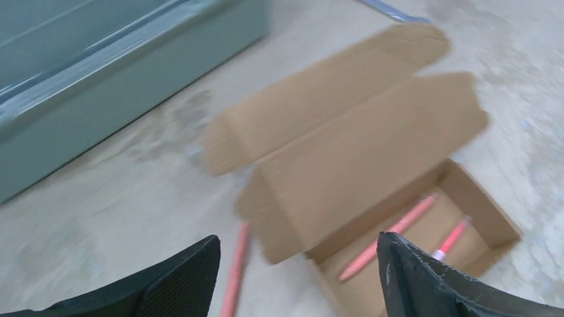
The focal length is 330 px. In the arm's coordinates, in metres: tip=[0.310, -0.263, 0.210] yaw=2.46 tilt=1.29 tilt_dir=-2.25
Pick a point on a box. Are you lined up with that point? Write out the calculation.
Box: at (350, 132)
Where the gripper would land if lowered straight down: (313, 292)
Offset right in the image ≈ 0.035 m
Offset up in the image ≈ 0.126 m
Image right, in the arm's axes = (cos(yaw), sin(yaw)) = (cos(2.46), sin(2.46)) = (-0.777, 0.630)
Image up, in the arm's axes = (-sin(yaw), cos(yaw)) = (-0.630, -0.777)
Move = offset right * image right + offset up * image up = 0.035 * (-0.777, 0.630) + 0.126 * (-0.630, -0.777) = (-0.107, -0.076) m
New position = tip + move = (0.310, -0.263) + (-0.107, -0.076) = (0.203, -0.339) m
Length of the move = sqrt((-0.107)^2 + (-0.076)^2) = 0.131 m
Lined up (within 0.02 m)? 0.131 >= 0.02, so no
